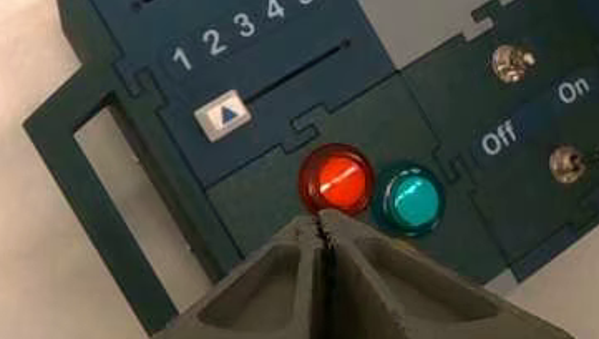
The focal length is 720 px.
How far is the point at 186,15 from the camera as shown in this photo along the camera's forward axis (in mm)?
286

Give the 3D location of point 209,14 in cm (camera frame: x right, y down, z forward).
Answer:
(-3.7, -6.4, 28.9)

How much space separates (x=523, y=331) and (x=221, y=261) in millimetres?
208

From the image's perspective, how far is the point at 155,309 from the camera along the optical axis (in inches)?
11.55

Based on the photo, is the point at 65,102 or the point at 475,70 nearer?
the point at 65,102

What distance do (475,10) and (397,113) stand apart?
0.204 ft

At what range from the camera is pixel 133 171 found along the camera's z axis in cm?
36.1

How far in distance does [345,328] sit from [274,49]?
0.631ft

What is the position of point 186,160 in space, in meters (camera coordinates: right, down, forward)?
(-0.045, -0.004, 0.283)

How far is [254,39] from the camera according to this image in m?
0.294

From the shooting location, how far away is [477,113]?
0.322 metres

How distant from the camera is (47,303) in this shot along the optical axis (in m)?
0.349

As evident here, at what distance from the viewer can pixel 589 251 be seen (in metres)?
0.436

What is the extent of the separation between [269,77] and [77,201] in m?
0.092

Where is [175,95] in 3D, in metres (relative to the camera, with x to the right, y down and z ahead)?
(-0.050, -0.030, 0.283)

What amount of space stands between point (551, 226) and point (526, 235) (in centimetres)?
1.3

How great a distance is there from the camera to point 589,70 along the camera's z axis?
33.9cm

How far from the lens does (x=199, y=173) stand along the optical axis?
28.4 centimetres

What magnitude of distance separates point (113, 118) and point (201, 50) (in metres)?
0.081
